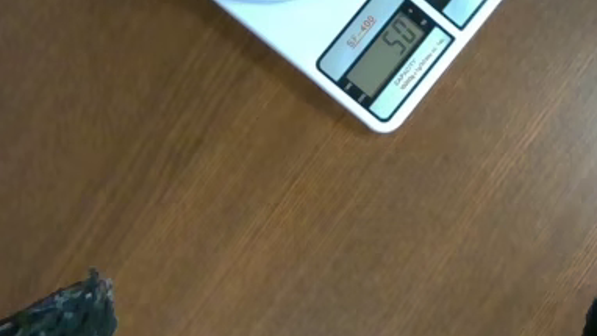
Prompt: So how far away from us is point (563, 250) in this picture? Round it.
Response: 30 cm.

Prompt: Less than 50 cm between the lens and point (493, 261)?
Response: Yes.

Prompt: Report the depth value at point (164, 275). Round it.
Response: 33 cm.

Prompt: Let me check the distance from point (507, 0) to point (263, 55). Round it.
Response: 16 cm.

